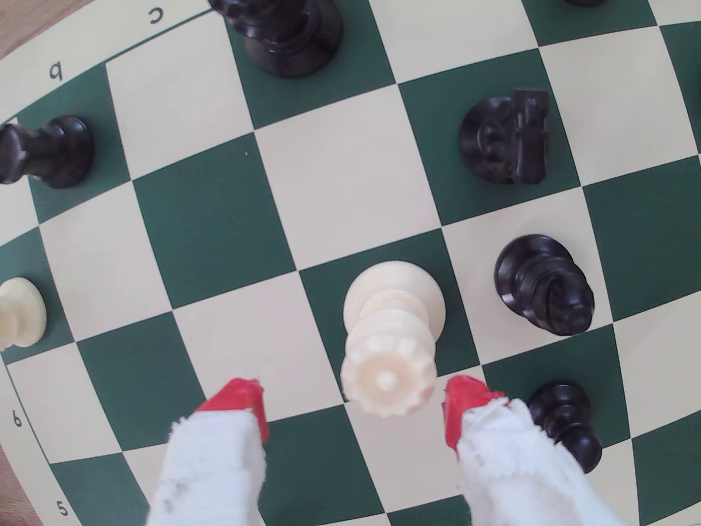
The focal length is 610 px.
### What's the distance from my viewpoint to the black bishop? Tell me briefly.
Roughly 12.4 cm.

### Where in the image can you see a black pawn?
x=563, y=420

